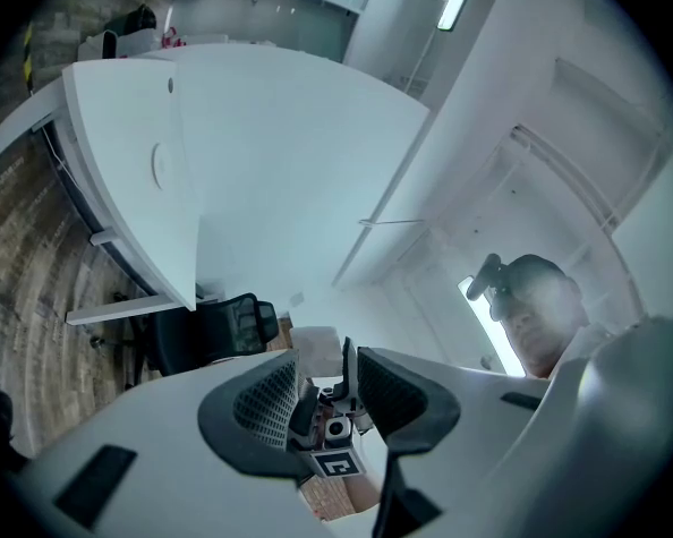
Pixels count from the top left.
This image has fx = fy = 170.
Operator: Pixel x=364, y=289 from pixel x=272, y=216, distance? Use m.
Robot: about 2.18 metres
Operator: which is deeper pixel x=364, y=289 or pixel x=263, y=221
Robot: pixel x=364, y=289
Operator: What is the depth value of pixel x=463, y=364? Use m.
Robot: about 1.97 metres
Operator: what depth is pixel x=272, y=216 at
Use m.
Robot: about 1.15 metres
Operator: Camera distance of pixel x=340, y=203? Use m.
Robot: about 1.32 metres
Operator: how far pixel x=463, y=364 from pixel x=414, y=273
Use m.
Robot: about 1.56 metres
